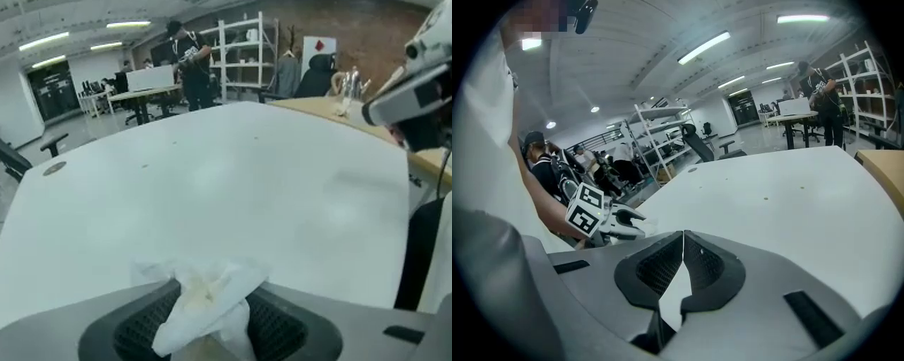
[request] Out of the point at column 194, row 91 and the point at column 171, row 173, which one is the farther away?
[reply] The point at column 194, row 91.
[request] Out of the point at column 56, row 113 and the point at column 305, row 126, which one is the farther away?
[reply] The point at column 56, row 113.
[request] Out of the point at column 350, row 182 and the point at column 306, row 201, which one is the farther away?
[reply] The point at column 350, row 182.
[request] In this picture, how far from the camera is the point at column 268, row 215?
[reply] 17.1 cm.
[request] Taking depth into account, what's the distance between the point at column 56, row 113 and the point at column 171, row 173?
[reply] 756.9 cm.
